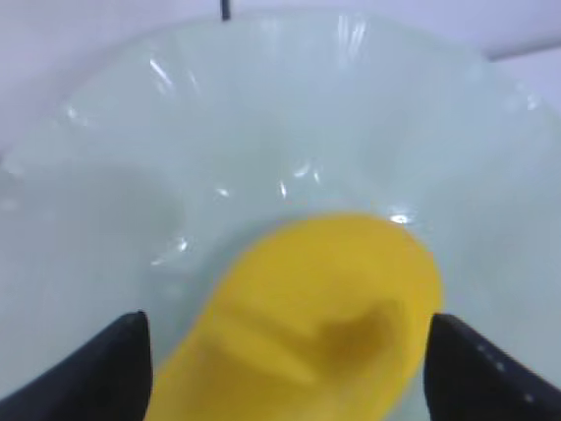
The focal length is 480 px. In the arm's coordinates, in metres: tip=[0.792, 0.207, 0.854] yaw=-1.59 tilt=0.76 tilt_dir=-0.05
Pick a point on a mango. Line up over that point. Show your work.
Mango: pixel (306, 334)
Where the gripper would land: (283, 353)
Error right in the image ~ 0.006 m
Error up in the image ~ 0.004 m
Image right, in the arm's axes = (cos(yaw), sin(yaw)) = (cos(-1.59), sin(-1.59)) = (-0.019, -1.000)
Image up, in the arm's axes = (-sin(yaw), cos(yaw)) = (1.000, -0.019)
Move = error right * image right + error up * image up = 0.006 * (-0.019, -1.000) + 0.004 * (1.000, -0.019) = (0.004, -0.006) m
New position = tip + move = (0.792, 0.207) + (0.004, -0.006) = (0.796, 0.201) m
Distance to move = sqrt(0.004**2 + (-0.006)**2) = 0.007 m
Lined up to begin with (within 0.02 m)? 0.007 < 0.02, so yes
